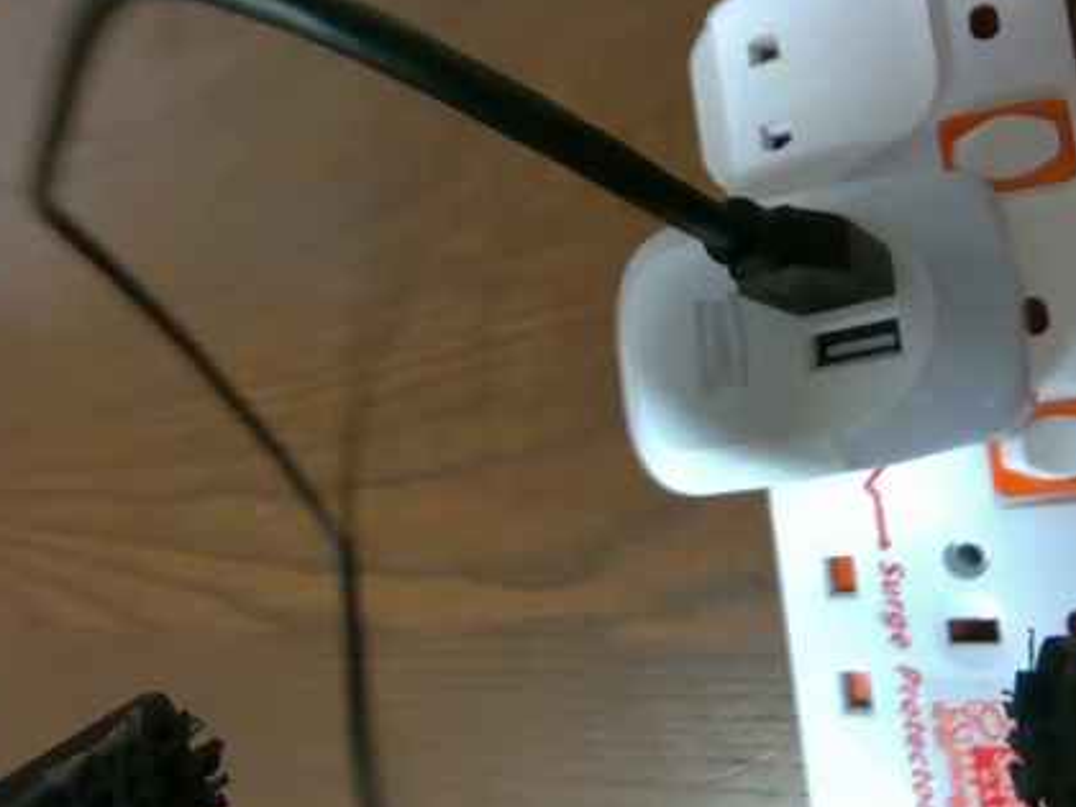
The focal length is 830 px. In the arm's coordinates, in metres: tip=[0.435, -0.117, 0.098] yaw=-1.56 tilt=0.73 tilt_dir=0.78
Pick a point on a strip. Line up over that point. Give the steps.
Strip: at (931, 695)
Spot straight below the gripper: (800, 634)
Gap right in the picture ≈ 0.025 m
Gap up in the picture ≈ -0.009 m
Picture right, in the arm's axes = (cos(yaw), sin(yaw)) = (cos(-1.56), sin(-1.56)) = (0.011, -1.000)
Picture up, in the arm's axes = (-sin(yaw), cos(yaw)) = (1.000, 0.011)
Move = gap right × picture right + gap up × picture up = 0.025 × (0.011, -1.000) + (-0.009) × (1.000, 0.011) = (-0.009, -0.025) m
Goal = tip + move = (0.435, -0.117) + (-0.009, -0.025) = (0.426, -0.142) m
Length of the move = √((-0.009)² + (-0.025)²) = 0.027 m
Lined up before moving (within 0.02 m)? 0.027 ≥ 0.02, so no
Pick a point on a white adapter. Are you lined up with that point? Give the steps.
White adapter: at (815, 362)
Spot straight below the gripper: (800, 634)
Gap right in the picture ≈ 0.014 m
Gap up in the picture ≈ 0.049 m
Picture right, in the arm's axes = (cos(yaw), sin(yaw)) = (cos(-1.56), sin(-1.56)) = (0.011, -1.000)
Picture up, in the arm's axes = (-sin(yaw), cos(yaw)) = (1.000, 0.011)
Move = gap right × picture right + gap up × picture up = 0.014 × (0.011, -1.000) + 0.049 × (1.000, 0.011) = (0.049, -0.013) m
Goal = tip + move = (0.435, -0.117) + (0.049, -0.013) = (0.484, -0.130) m
Length of the move = √(0.049² + (-0.013)²) = 0.051 m
Lined up (within 0.02 m)? 0.051 ≥ 0.02, so no
